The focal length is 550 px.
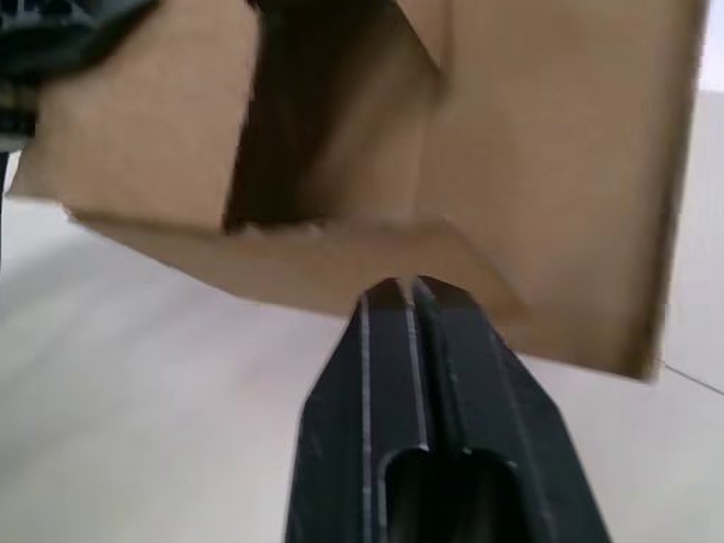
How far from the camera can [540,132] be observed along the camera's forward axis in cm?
14.0

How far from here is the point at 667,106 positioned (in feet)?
0.409

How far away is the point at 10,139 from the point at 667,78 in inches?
6.87

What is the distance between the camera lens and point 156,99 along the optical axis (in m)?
0.123

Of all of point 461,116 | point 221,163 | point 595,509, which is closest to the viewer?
point 595,509

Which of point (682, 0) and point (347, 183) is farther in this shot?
point (347, 183)

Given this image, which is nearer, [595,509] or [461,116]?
[595,509]

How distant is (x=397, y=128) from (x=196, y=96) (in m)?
0.068

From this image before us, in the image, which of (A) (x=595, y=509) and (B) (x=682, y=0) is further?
(B) (x=682, y=0)

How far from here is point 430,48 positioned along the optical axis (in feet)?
0.487

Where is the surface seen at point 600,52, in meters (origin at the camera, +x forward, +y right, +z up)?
(0.133, 0.057, 0.052)

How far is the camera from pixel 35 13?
134 mm

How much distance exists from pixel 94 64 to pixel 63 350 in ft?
0.802

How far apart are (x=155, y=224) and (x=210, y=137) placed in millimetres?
24

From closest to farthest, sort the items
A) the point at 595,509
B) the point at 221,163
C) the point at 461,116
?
the point at 595,509 → the point at 221,163 → the point at 461,116

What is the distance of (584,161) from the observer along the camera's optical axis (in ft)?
0.436

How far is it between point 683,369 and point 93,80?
285 mm

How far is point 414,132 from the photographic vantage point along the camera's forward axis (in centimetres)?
16.3

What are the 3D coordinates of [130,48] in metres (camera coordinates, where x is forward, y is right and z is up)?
(0.131, -0.056, 0.053)

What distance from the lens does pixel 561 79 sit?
13.8 centimetres

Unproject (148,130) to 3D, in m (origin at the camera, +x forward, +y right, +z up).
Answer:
(0.123, -0.048, 0.032)

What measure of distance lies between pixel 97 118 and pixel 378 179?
3.11 inches

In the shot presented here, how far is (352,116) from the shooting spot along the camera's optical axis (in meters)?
0.174
